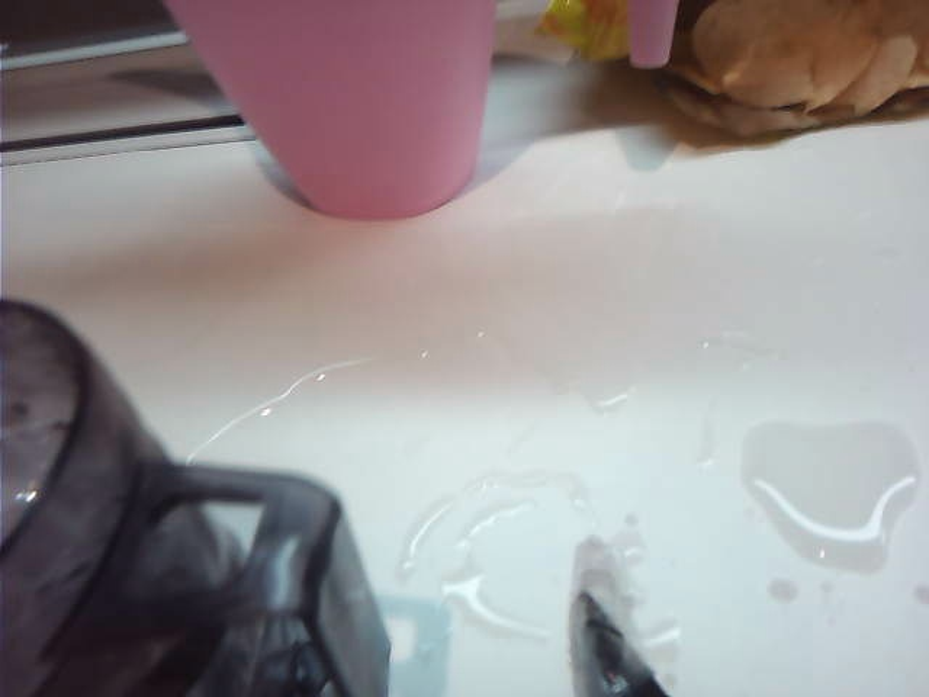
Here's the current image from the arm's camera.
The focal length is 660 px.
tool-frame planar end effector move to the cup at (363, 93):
left 1.3 in, then up 1.4 in
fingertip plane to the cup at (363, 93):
7.1 in
